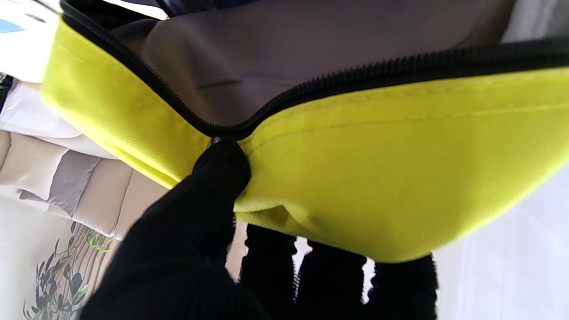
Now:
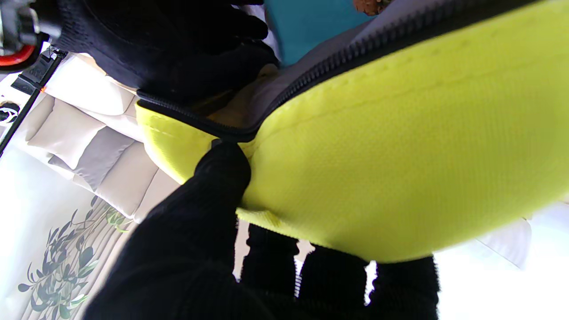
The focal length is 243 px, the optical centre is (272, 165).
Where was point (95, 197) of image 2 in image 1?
[73, 223]
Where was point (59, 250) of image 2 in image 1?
[49, 283]
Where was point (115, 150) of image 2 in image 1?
[84, 172]
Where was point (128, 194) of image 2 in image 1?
[104, 214]
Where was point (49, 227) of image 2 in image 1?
[35, 262]
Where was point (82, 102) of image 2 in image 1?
[39, 131]
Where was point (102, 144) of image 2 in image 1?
[69, 168]
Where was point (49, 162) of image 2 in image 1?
[20, 197]
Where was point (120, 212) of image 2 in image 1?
[99, 232]
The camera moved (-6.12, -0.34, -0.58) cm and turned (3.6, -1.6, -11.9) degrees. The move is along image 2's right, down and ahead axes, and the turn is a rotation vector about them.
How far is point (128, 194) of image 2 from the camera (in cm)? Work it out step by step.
In image 1: (104, 214)
Lens distortion: small
Corrected for the turn = (104, 214) rotated by (-3.6, 1.6, 11.9) degrees = (104, 194)
Parallax in x = 104 - 128 = -24 px
Pixels from centre = 104 - 272 = -168 px
Depth = (focal length * move right - pixels from centre * move ahead) / parallax = (243 * (-6.12) - (-168) * (-0.58)) / (-24) = (-1487.16 - 97.44) / (-24) = -1584.6 / (-24) = 66.0 cm
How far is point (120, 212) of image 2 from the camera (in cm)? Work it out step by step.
In image 1: (99, 232)
Lens distortion: small
Corrected for the turn = (99, 232) rotated by (-3.6, 1.6, 11.9) degrees = (95, 211)
Parallax in x = 95 - 120 = -25 px
Pixels from centre = 95 - 272 = -177 px
Depth = (focal length * move right - pixels from centre * move ahead) / parallax = (243 * (-6.12) - (-177) * (-0.58)) / (-25) = (-1487.16 - 102.66) / (-25) = -1589.82 / (-25) = 63.6 cm
